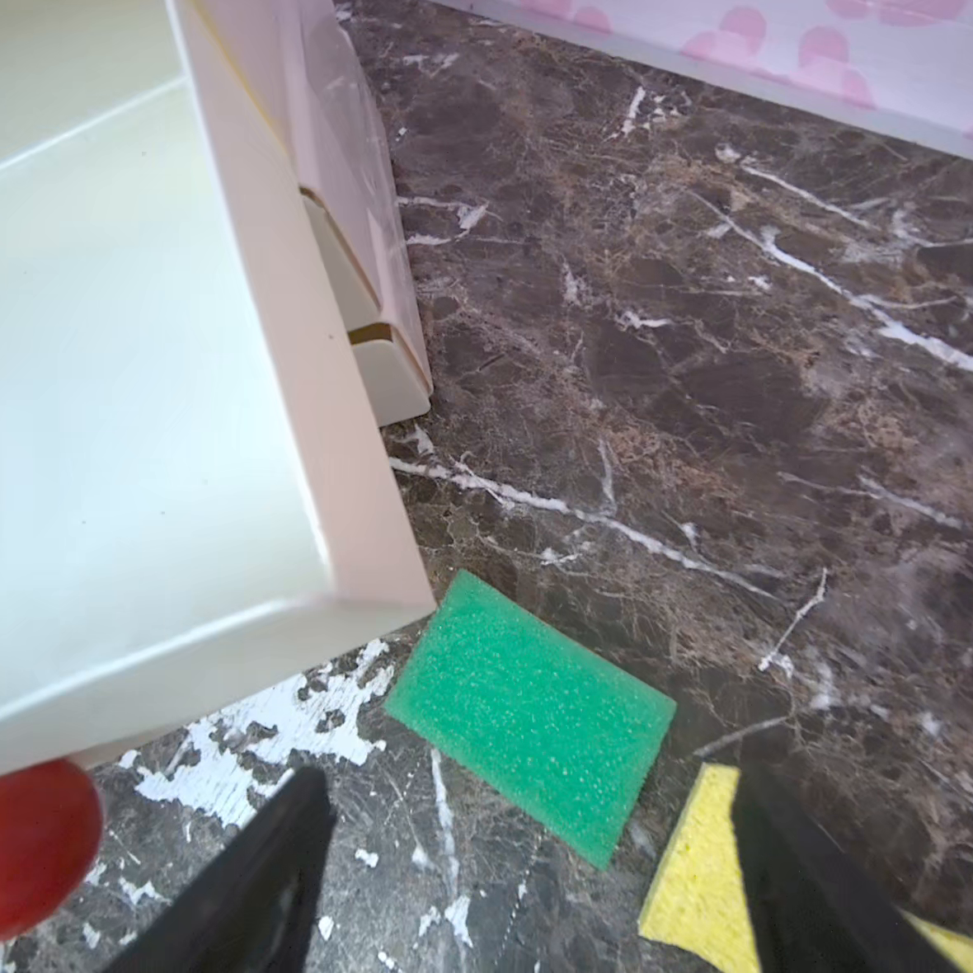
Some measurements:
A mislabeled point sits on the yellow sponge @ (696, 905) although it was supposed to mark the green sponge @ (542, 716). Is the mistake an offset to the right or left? right
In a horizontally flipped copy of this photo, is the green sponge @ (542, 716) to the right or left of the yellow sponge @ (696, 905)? right
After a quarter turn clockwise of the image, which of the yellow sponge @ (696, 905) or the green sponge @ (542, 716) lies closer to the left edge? the yellow sponge
